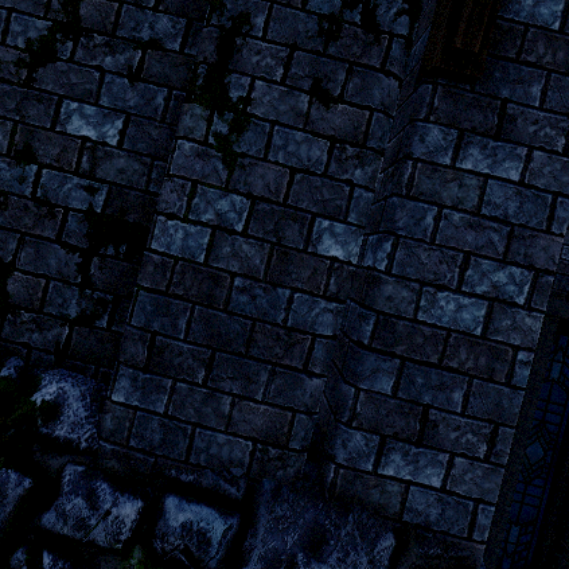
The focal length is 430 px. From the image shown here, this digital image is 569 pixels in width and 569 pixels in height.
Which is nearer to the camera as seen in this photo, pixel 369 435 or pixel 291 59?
pixel 291 59

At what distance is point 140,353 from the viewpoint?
2.03 meters

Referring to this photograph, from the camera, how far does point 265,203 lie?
2008mm

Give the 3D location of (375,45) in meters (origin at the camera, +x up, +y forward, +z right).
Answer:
(1.14, 1.98, 0.43)

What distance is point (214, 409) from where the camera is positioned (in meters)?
2.07

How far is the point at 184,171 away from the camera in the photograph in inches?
77.9

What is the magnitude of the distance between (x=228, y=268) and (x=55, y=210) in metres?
1.05

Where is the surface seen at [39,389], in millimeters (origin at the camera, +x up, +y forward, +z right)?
(-524, 2175, -1247)

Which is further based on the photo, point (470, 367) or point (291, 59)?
point (470, 367)

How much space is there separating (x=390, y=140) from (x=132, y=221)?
1.51 metres

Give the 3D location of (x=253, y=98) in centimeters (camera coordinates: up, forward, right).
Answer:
(89, 197, -15)

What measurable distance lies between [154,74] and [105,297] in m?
1.24

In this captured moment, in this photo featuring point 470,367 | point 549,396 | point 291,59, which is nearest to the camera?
point 291,59

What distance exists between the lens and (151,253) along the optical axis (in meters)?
2.01

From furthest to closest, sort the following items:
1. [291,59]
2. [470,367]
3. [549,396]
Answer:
[549,396] > [470,367] > [291,59]

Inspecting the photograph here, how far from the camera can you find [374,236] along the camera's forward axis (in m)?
2.25

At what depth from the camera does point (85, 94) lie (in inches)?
86.9

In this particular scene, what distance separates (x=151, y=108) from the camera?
223 cm

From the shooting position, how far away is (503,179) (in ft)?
6.73

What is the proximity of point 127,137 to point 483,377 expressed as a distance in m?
2.17

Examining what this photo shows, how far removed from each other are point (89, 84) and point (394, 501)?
2620 mm

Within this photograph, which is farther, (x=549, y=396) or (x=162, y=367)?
(x=549, y=396)

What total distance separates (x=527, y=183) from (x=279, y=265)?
48.6 inches
